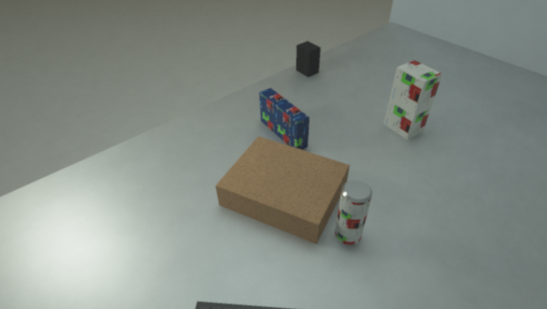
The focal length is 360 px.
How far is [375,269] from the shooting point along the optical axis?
64.8 centimetres

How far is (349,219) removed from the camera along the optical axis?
2.082 ft

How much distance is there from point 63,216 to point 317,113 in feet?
2.194

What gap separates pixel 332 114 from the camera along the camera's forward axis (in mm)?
1016

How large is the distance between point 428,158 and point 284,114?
1.217ft

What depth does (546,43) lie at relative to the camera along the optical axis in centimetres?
112.0

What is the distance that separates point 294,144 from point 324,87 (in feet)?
1.047

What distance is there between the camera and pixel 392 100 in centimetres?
91.5

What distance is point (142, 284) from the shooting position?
2.095 ft

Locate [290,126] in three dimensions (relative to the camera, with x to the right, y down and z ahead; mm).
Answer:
(41, -68, 868)

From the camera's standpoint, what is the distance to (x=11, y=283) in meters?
0.647

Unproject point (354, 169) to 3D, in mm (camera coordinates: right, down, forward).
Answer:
(193, 36, 846)

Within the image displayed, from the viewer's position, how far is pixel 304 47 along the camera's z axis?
1.133m

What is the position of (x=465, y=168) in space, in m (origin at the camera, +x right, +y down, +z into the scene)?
(0.460, 0.032, 0.841)

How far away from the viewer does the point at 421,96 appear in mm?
839

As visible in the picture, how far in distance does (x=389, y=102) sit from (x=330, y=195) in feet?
1.202
